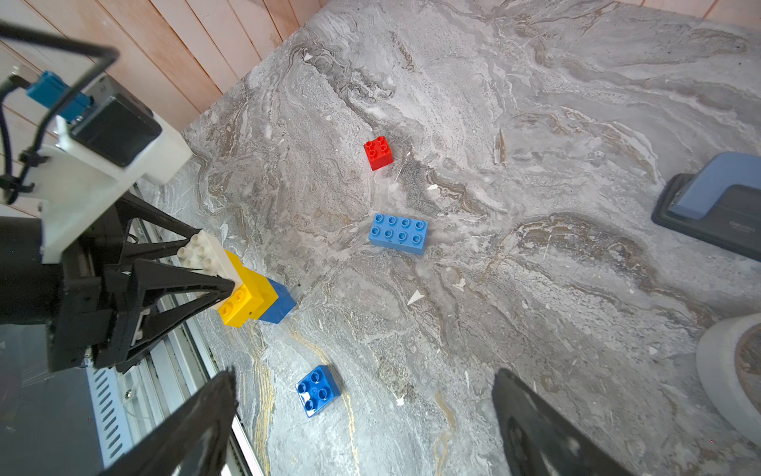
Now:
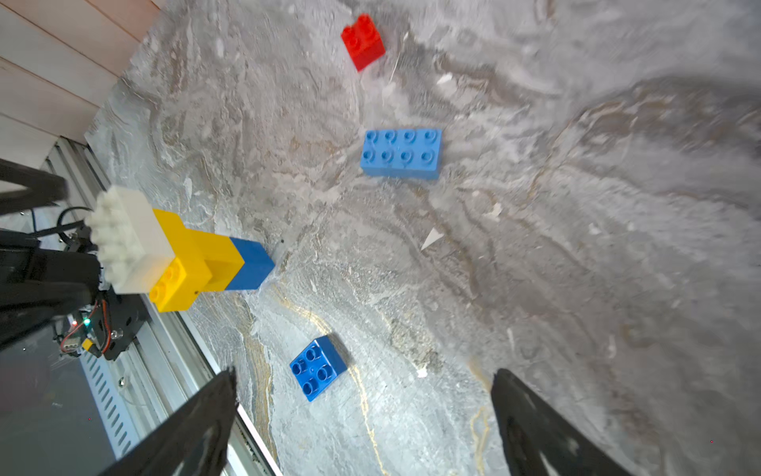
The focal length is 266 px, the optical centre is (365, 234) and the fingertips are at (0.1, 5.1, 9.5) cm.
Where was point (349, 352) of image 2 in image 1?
[344, 381]
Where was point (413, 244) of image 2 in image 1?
[401, 300]
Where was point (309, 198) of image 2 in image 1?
[325, 254]
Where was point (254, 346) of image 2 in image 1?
[262, 370]
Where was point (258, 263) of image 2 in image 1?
[284, 299]
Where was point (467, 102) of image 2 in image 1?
[446, 205]
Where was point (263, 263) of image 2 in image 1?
[288, 300]
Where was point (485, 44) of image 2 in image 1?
[461, 170]
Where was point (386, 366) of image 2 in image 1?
[372, 394]
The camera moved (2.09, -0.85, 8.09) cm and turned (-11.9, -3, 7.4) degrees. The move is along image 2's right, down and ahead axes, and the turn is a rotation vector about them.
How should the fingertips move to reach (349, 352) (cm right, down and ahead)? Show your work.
In image 1: (344, 381)
Lens distortion: small, but non-square pixels can throw off triangulation
Estimated depth ≈ 22.3 cm
Right of the camera ≈ -1.4 cm
Down from the camera ≈ 9.2 cm
Offset = (right, down, depth) - fingertips = (-1.4, 9.2, 22.3) - (0.1, 5.1, 9.5) = (-1.5, 4.1, 12.8) cm
Would the fingertips close on that exact spot? no
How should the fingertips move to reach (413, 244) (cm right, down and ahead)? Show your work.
In image 1: (401, 300)
Lens distortion: small
Corrected for the turn = (401, 300) rotated by (11.9, 3, -7.4) degrees = (419, 238)
Disparity in x = 419 - 413 = 6 px, too small to triangulate
Estimated depth ≈ 22.1 cm
Right of the camera = (x - centre x) * depth / focal length = (413 - 365) * 22.1 / 266 = 4.0 cm
Down from the camera = (y - centre y) * depth / focal length = (244 - 234) * 22.1 / 266 = 0.8 cm
Offset = (right, down, depth) - fingertips = (4.0, 0.8, 22.1) - (0.1, 5.1, 9.5) = (3.9, -4.3, 12.6) cm
Would the fingertips close on that exact spot? no
